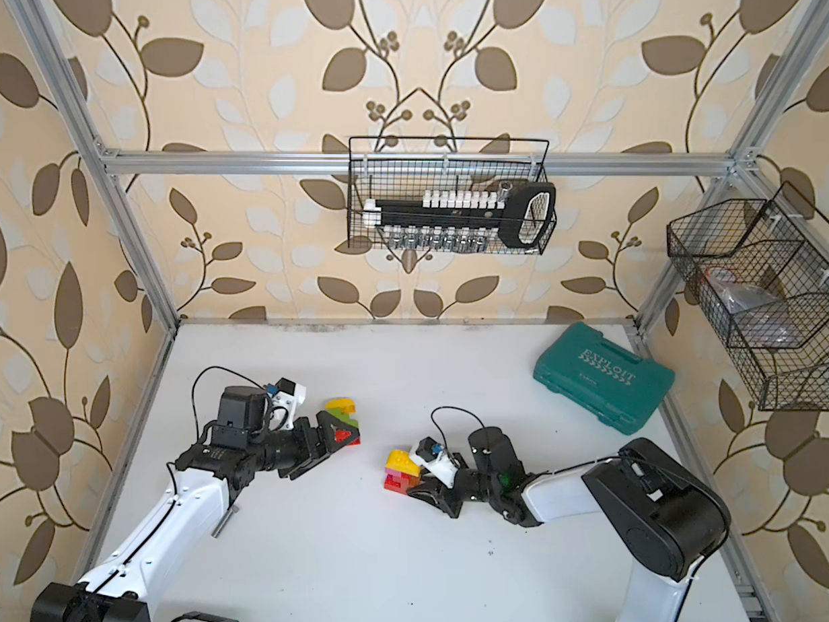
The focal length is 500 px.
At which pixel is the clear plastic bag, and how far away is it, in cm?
(734, 295), 73.9 cm
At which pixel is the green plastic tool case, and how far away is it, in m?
(621, 388), 1.050 m
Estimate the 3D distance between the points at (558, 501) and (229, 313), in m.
0.918
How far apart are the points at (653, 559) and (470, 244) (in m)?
0.589
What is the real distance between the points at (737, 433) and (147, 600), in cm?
104.5
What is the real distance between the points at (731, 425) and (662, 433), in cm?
12.1
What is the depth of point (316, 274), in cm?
116.1
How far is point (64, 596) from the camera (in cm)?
42.1
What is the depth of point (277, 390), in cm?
77.6
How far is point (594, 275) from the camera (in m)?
1.147
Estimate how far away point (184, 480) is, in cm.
56.8
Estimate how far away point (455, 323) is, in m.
1.241
